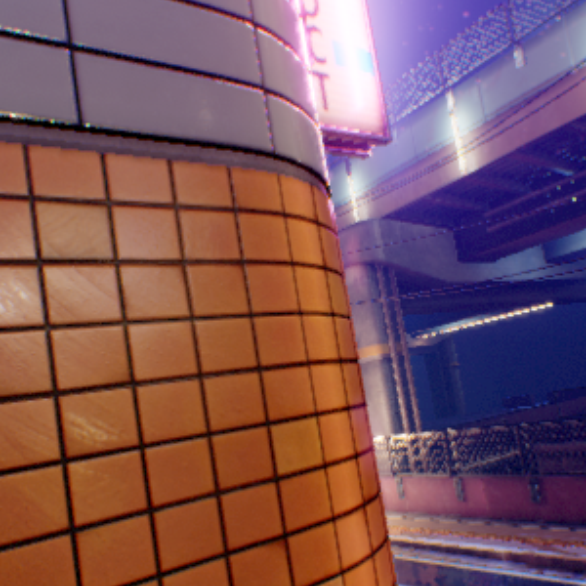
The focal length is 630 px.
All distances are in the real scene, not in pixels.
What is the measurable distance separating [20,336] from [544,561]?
11.8 m

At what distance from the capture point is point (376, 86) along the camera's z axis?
5.44m

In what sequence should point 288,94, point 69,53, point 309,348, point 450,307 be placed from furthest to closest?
point 450,307, point 288,94, point 309,348, point 69,53

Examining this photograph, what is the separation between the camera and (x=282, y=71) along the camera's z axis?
2690mm

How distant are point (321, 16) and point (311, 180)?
309cm

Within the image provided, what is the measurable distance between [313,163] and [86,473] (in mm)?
1567

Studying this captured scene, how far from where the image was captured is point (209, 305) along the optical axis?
2.19 meters

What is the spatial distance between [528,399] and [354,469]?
53.6 metres

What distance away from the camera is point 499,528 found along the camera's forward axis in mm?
13634

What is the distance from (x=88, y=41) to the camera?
7.19 feet

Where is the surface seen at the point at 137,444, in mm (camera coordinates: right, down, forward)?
(-464, 469, 1947)

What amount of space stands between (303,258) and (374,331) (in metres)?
18.4

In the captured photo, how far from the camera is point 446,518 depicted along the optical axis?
613 inches

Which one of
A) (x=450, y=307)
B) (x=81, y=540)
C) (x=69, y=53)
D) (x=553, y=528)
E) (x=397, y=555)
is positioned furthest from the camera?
(x=450, y=307)

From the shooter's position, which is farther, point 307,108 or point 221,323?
point 307,108

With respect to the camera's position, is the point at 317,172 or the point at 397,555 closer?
the point at 317,172

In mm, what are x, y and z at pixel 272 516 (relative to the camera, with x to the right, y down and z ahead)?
(-62, 772, 2117)

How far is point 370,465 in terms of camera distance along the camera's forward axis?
258 centimetres

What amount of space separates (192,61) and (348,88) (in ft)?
10.2

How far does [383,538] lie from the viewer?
101 inches

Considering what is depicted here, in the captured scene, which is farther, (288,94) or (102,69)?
(288,94)

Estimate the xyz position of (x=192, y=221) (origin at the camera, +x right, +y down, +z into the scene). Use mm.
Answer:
(-333, -238, 2229)

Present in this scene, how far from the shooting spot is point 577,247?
2440cm
